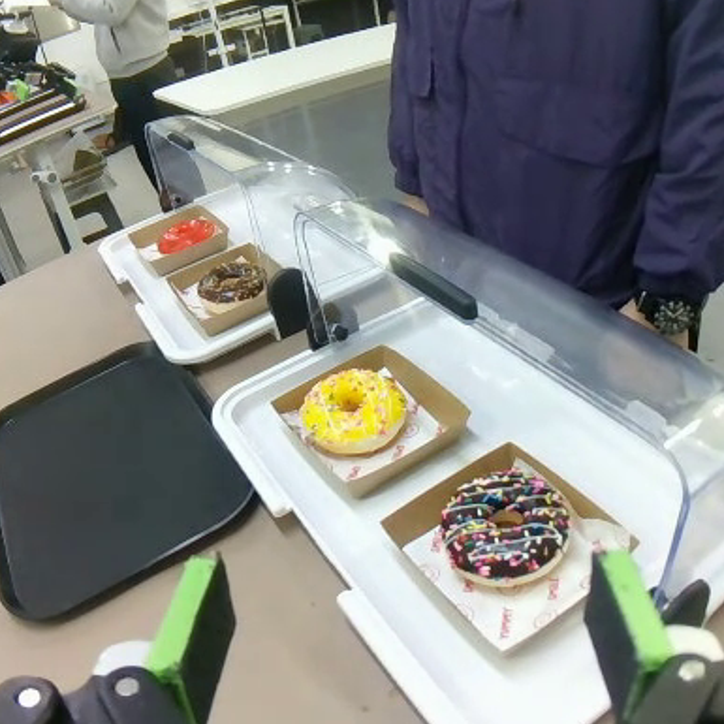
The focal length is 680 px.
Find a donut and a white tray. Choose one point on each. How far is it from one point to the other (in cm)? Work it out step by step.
Donut: pixel (504, 523), depth: about 46.0 cm
White tray: pixel (504, 711), depth: about 38.3 cm
Offset in the image plane: about 10.8 cm
Depth offset = 46.0 - 38.3 = 7.7 cm
Straight-line distance = sqrt(offset in the image plane^2 + depth offset^2) = sqrt(10.8^2 + 7.7^2) = 13.3 cm
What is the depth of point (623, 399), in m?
0.35
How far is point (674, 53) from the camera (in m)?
0.51
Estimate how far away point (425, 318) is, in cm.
73.2
